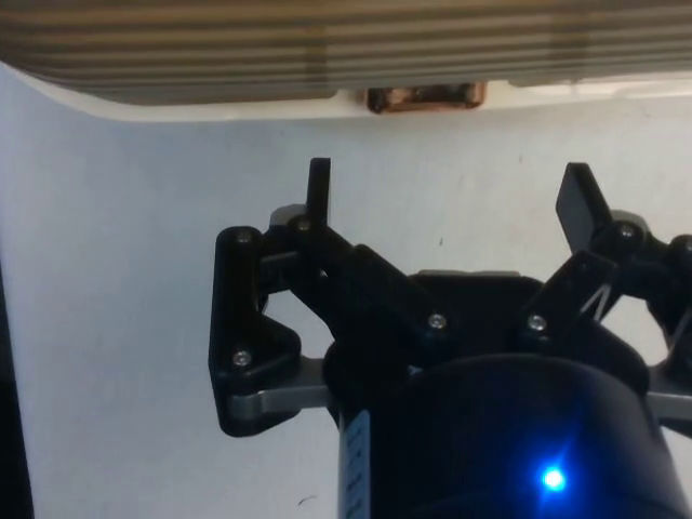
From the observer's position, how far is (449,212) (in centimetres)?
42.0

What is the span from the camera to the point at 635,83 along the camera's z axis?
1.248ft

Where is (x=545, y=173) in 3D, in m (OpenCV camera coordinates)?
(0.122, -0.060, 0.406)

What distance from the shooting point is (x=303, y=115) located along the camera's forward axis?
0.396 meters

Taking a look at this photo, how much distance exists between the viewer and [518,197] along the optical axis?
0.414 m

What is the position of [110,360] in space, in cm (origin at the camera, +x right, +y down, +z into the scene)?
(-17.3, 6.6, 48.3)

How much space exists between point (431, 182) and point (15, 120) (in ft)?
0.848

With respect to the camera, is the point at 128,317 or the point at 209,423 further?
the point at 209,423

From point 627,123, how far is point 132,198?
0.308 m

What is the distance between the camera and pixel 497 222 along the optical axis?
0.422m

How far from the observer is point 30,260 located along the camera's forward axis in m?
0.449

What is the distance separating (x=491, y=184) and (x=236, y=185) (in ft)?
0.527

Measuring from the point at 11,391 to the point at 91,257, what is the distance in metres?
0.143

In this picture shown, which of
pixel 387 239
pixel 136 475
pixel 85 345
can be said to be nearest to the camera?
pixel 387 239

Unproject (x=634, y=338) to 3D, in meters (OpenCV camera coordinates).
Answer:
(0.197, 0.047, 0.457)

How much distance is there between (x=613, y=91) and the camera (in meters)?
0.383

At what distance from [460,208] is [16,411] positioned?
0.371 metres

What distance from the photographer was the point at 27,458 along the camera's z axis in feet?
1.746

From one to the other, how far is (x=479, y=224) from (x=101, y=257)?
253mm

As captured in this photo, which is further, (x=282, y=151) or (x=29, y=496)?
(x=29, y=496)

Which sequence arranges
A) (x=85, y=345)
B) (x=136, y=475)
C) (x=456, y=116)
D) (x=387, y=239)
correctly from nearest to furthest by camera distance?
(x=456, y=116)
(x=387, y=239)
(x=85, y=345)
(x=136, y=475)

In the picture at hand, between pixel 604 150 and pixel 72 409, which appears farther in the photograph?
pixel 72 409

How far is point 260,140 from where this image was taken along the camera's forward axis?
40.4 cm
